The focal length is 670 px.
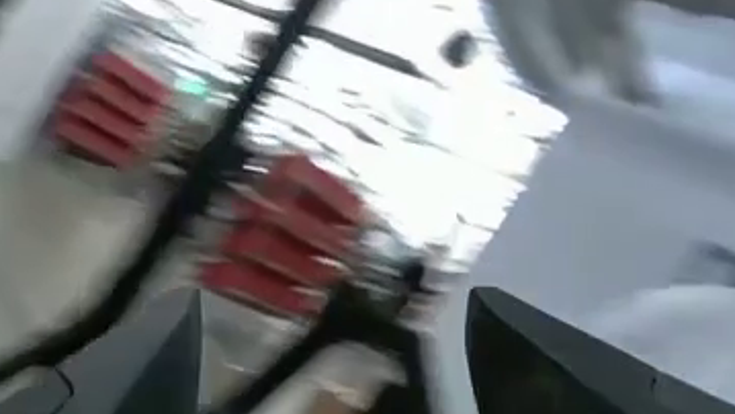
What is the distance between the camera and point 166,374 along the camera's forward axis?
7.8cm

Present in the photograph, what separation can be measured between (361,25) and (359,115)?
62.1 centimetres

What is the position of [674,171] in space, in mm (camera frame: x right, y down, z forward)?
(1561, -185, 3627)

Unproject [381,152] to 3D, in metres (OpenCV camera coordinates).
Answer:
(0.087, -0.382, 4.739)

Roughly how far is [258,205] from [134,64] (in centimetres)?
151.6

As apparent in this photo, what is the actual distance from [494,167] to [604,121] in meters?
0.832

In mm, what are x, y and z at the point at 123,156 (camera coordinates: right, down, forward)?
(-1991, -410, 5222)

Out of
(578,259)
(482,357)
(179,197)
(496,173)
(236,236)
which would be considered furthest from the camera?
(236,236)

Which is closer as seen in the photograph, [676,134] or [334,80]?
[676,134]

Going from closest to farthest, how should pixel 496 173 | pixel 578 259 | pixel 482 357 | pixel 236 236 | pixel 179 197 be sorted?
pixel 482 357 → pixel 179 197 → pixel 578 259 → pixel 496 173 → pixel 236 236

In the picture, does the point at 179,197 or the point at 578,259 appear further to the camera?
the point at 578,259

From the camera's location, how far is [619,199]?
3.668 m

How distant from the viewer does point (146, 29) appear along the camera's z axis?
500.0cm

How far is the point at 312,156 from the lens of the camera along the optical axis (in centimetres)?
495.1

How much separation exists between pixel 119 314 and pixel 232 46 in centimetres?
480.7

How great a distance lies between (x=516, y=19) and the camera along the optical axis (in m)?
3.552

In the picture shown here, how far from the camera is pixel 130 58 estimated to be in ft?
16.537

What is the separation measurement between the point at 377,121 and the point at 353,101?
23.0 cm

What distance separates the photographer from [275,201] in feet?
16.108

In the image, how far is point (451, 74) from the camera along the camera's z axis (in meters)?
4.658

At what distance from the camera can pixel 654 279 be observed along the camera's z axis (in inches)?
135.87

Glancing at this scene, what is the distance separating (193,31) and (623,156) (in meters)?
3.213

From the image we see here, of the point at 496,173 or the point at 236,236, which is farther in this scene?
the point at 236,236
